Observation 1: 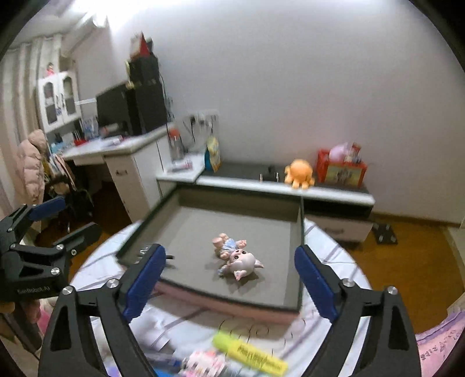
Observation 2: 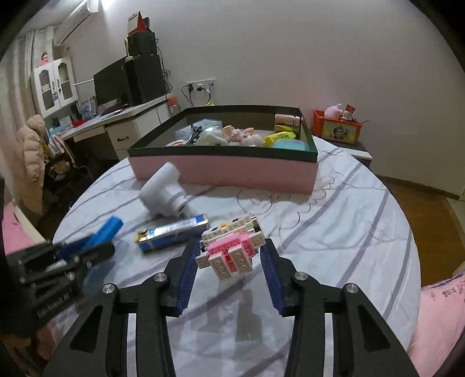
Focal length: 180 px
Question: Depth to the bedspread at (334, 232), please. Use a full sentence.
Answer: The scene depth at the bedspread at (334, 232) is 16.2 cm.

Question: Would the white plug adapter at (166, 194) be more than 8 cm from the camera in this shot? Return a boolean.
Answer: true

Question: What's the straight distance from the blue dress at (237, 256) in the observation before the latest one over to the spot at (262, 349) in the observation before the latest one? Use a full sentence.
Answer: Taking depth into account, the blue dress at (237, 256) in the observation before the latest one and the spot at (262, 349) in the observation before the latest one are 14.4 cm apart.

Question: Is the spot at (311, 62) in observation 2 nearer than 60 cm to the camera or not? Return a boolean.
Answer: false

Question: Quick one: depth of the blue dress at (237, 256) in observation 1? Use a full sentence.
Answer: The photo places the blue dress at (237, 256) in observation 1 at a depth of 25.6 cm.

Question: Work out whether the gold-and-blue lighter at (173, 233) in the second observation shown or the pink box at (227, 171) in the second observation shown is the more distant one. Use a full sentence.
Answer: Of the gold-and-blue lighter at (173, 233) in the second observation shown and the pink box at (227, 171) in the second observation shown, the one with the larger depth is the pink box.

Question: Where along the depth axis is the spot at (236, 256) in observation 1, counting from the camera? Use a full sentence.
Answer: The spot at (236, 256) in observation 1 lies at roughly 25.7 cm from the camera.

